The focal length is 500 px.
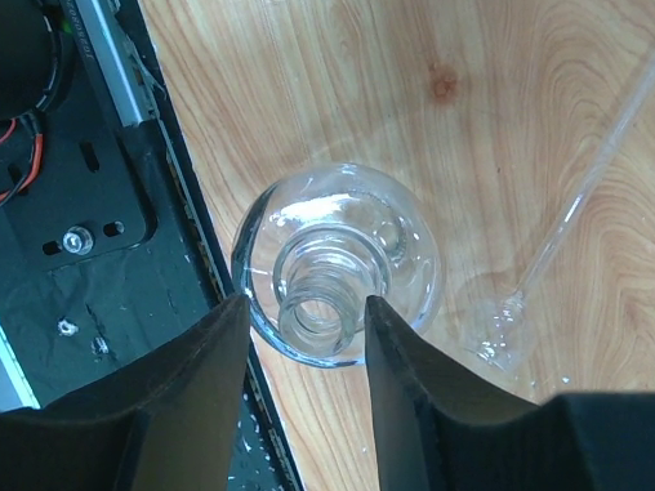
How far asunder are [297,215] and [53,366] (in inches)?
7.01

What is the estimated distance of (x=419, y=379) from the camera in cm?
8.5

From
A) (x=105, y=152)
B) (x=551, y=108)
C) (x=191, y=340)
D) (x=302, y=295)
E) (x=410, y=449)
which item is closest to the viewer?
(x=410, y=449)

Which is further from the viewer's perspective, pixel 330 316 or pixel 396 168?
pixel 396 168

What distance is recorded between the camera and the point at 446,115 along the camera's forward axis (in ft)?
0.674

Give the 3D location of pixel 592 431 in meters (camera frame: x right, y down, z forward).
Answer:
(0.017, 0.012, 0.032)

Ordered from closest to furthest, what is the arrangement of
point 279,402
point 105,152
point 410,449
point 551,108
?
point 410,449, point 551,108, point 105,152, point 279,402

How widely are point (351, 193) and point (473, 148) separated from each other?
6.4 centimetres

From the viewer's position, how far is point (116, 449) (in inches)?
2.12

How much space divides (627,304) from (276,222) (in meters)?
0.155

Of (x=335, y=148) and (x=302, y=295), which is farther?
(x=335, y=148)

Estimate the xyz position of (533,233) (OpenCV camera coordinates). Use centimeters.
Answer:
(8.8, -0.5, 21.3)

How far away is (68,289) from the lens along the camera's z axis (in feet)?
0.825

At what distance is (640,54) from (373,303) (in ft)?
0.488

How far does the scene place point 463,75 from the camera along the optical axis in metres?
0.200

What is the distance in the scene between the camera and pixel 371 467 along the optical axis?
256 millimetres

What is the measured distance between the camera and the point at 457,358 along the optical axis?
234 millimetres

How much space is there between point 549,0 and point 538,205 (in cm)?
7.9

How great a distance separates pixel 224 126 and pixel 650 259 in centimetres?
19.0

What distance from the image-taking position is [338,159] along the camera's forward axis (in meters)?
0.217

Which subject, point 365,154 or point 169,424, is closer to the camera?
point 169,424

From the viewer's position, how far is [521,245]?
21.5 centimetres

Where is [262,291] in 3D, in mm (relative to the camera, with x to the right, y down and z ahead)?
(-23, 16, 178)
